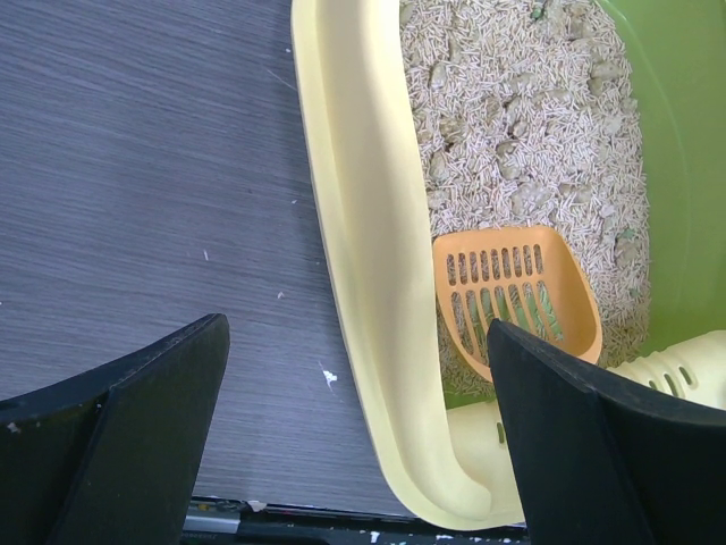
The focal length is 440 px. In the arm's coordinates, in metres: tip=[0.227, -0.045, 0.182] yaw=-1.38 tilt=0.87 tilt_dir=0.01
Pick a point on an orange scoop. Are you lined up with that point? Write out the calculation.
Orange scoop: at (515, 275)
Going straight down, the gripper lands at: (307, 290)
Offset right in the image ≈ 0.149 m
Offset up in the image ≈ 0.012 m
Image right, in the arm's axes = (cos(yaw), sin(yaw)) = (cos(-1.38), sin(-1.38)) = (0.190, -0.982)
Image up, in the arm's axes = (-sin(yaw), cos(yaw)) = (0.982, 0.190)
Move = offset right * image right + offset up * image up = 0.149 * (0.190, -0.982) + 0.012 * (0.982, 0.190) = (0.040, -0.144) m
Target = tip + move = (0.227, -0.045) + (0.040, -0.144) = (0.267, -0.189) m
Length of the move = sqrt(0.040^2 + (-0.144)^2) = 0.149 m
Lined up (within 0.02 m)? 0.149 >= 0.02, so no
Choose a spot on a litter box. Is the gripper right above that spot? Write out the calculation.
Litter box: at (445, 459)
Going straight down, the gripper lands at: (307, 290)
Offset right in the image ≈ 0.063 m
Offset up in the image ≈ -0.081 m
Image right, in the arm's axes = (cos(yaw), sin(yaw)) = (cos(-1.38), sin(-1.38)) = (0.190, -0.982)
Image up, in the arm's axes = (-sin(yaw), cos(yaw)) = (0.982, 0.190)
Move = offset right * image right + offset up * image up = 0.063 * (0.190, -0.982) + (-0.081) * (0.982, 0.190) = (-0.068, -0.077) m
Target = tip + move = (0.227, -0.045) + (-0.068, -0.077) = (0.159, -0.122) m
Length of the move = sqrt((-0.068)^2 + (-0.077)^2) = 0.103 m
Lined up (within 0.02 m)? 0.103 >= 0.02, so no
